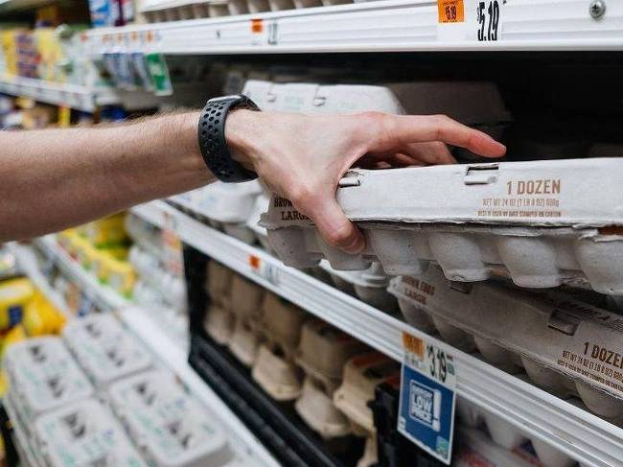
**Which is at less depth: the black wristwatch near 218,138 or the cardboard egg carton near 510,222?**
The cardboard egg carton

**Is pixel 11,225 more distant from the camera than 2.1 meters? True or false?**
False

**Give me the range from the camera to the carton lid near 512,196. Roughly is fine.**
About 59 centimeters

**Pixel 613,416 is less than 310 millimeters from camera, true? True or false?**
False

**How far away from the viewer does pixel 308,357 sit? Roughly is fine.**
About 107 centimeters

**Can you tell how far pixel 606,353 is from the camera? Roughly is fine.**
About 63 centimeters

